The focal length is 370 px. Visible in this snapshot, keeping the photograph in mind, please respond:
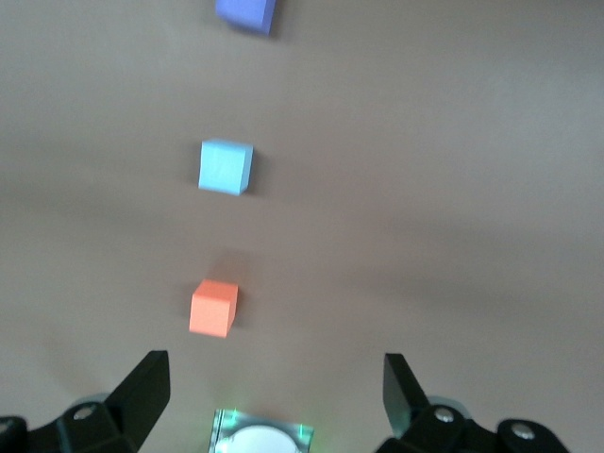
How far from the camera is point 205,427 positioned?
0.72 m

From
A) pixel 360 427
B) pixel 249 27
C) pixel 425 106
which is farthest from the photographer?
pixel 360 427

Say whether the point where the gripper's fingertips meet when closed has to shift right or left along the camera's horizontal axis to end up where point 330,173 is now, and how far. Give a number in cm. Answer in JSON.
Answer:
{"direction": "right", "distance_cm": 5.1}

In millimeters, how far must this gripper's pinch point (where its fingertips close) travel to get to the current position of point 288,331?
498

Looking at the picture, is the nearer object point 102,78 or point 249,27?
point 249,27

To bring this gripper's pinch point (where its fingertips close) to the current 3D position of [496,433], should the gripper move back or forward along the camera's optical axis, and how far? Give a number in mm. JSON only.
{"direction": "back", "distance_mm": 63}

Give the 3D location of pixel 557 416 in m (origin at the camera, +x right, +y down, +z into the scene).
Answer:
(0.472, 0.353, 0.676)

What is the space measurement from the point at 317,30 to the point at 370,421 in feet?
2.24

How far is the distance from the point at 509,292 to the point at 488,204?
6.30 inches

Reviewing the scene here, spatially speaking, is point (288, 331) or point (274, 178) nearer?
point (274, 178)

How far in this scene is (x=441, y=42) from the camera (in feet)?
1.64

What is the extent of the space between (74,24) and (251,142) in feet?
0.97

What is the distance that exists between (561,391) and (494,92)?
54.9 cm

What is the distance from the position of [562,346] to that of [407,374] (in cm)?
67.0

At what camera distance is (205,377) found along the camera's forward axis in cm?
68.4

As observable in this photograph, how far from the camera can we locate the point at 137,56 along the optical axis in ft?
1.71

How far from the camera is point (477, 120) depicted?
528 mm

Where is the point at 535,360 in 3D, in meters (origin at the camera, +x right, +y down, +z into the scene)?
(0.410, 0.235, 0.642)

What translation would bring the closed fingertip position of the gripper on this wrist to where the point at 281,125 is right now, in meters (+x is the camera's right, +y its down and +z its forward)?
(-0.023, -0.213, 0.378)

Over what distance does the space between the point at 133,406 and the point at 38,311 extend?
693mm

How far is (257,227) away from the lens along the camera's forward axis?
0.59 m

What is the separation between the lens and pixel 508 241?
580 mm

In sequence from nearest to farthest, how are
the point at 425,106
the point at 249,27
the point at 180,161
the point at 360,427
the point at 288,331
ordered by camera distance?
the point at 249,27
the point at 425,106
the point at 180,161
the point at 288,331
the point at 360,427

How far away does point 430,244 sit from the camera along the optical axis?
1.926 feet

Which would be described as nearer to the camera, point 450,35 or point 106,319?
point 450,35

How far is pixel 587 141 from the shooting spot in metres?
0.53

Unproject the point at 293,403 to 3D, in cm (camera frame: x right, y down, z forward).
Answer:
(-2.2, 33.4, 69.3)
